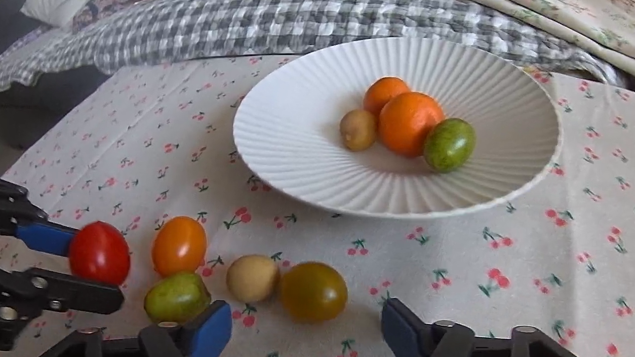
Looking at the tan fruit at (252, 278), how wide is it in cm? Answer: 2.6
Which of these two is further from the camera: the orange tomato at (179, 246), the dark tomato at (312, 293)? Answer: orange tomato
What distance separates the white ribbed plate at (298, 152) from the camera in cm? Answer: 23.0
